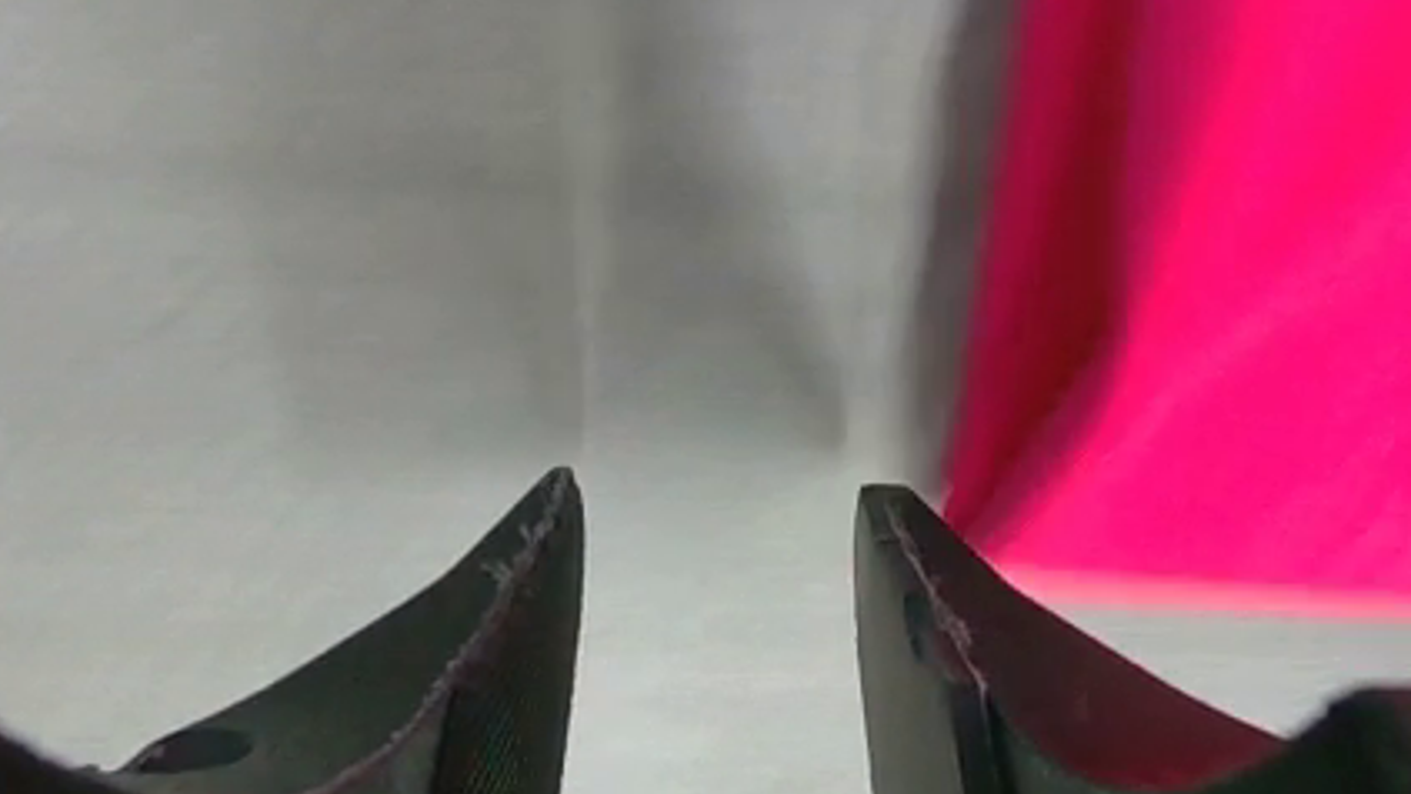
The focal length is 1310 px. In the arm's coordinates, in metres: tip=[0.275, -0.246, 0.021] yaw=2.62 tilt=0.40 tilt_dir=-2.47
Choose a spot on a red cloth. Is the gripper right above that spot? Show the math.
Red cloth: pixel (1402, 285)
Going straight down, the gripper lands at: (715, 460)
Error right in the image: about 0.079 m
Error up in the image: about 0.023 m
Image right, in the arm's axes = (cos(yaw), sin(yaw)) = (cos(2.62), sin(2.62)) = (-0.867, 0.498)
Image up, in the arm's axes = (-sin(yaw), cos(yaw)) = (-0.498, -0.867)
Move = error right * image right + error up * image up = 0.079 * (-0.867, 0.498) + 0.023 * (-0.498, -0.867) = (-0.080, 0.019) m
New position = tip + move = (0.275, -0.246) + (-0.080, 0.019) = (0.195, -0.227) m
Distance to move = sqrt((-0.080)^2 + 0.019^2) = 0.082 m
Lined up (within 0.02 m)? 0.082 >= 0.02, so no
